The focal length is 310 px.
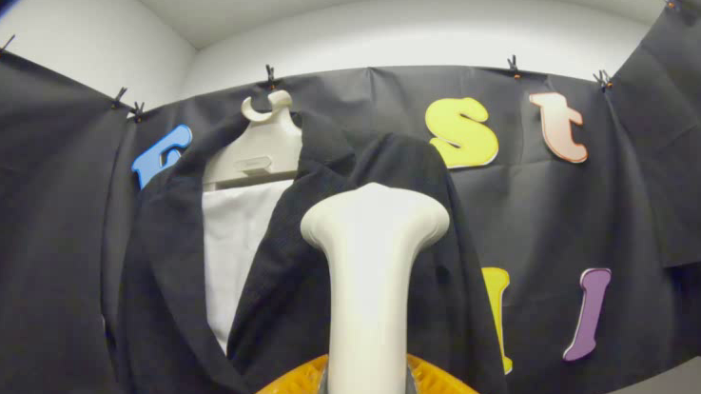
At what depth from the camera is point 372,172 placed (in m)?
0.301

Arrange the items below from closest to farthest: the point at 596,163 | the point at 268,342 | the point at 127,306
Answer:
the point at 268,342 → the point at 127,306 → the point at 596,163

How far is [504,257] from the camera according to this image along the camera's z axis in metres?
0.640

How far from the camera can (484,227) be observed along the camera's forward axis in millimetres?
670

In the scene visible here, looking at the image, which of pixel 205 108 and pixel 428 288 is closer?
pixel 428 288

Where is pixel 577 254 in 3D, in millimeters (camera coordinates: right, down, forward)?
(585, 150, 617)

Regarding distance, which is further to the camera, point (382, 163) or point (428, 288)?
point (382, 163)

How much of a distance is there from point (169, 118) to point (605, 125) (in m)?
1.483

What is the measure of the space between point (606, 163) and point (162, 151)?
137.5 cm

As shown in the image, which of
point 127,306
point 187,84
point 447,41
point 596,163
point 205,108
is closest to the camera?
point 127,306

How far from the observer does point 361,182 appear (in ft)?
0.961

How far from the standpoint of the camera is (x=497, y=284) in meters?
0.615

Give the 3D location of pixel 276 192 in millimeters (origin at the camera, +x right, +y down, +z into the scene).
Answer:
(-75, -6, 304)

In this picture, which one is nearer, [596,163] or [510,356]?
[510,356]

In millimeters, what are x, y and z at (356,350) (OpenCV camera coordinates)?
(1, 69, 107)

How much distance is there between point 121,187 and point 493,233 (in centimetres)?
110.9

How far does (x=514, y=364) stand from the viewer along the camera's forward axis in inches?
21.29

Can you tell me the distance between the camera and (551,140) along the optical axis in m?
0.719

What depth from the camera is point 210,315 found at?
24.7cm

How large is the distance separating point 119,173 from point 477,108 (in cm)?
115.3

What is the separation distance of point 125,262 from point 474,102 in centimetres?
91.8

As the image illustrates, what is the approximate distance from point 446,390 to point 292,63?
1.550 m

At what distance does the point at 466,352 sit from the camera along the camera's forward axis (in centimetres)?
22.6
